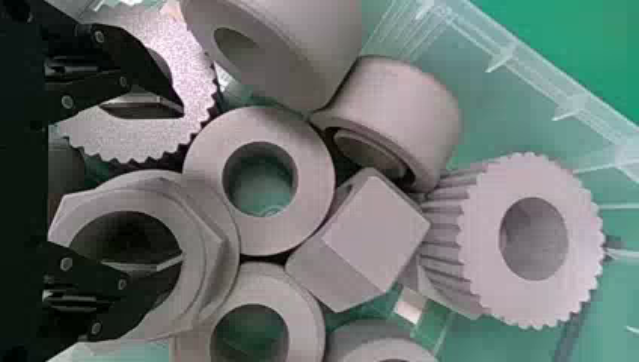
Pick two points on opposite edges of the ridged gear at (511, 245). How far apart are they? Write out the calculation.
Actual size ≈ 9.8 cm
Edge pixels: (511, 156), (511, 323)
Apparent size = 323 - 156 = 167 px
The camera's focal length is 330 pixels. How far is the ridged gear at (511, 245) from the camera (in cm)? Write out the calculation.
Distance from the camera = focal length · actual size / apparent size = 330 · 9.8 / 167 = 19.4 cm
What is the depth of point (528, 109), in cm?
18.5
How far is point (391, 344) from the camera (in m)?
0.222
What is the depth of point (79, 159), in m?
0.206
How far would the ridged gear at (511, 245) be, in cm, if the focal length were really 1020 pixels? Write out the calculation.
Distance from the camera = focal length · actual size / apparent size = 1020 · 9.8 / 167 = 59.9 cm
